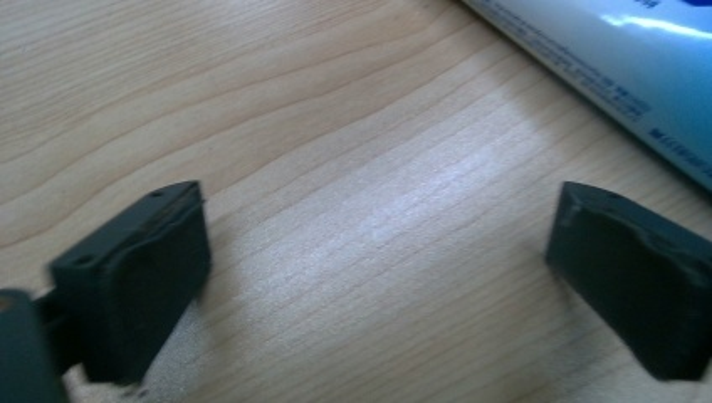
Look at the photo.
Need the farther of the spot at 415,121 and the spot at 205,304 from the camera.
The spot at 415,121.
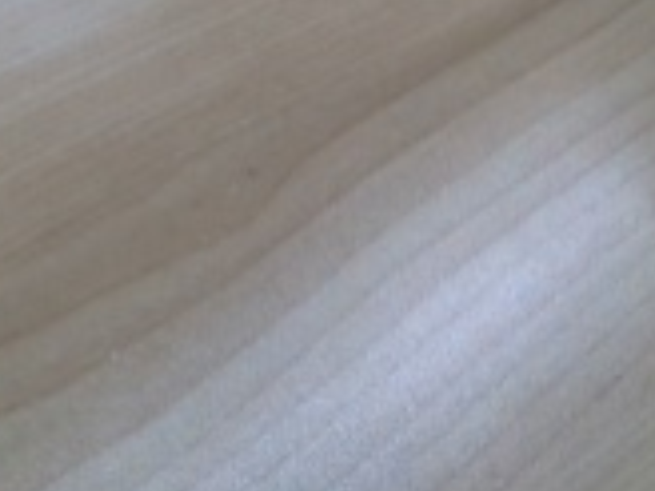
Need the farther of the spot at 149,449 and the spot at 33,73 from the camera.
The spot at 33,73.
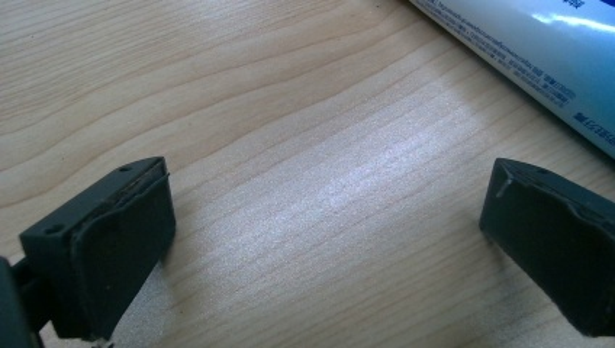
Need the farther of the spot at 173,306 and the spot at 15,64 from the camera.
The spot at 15,64.
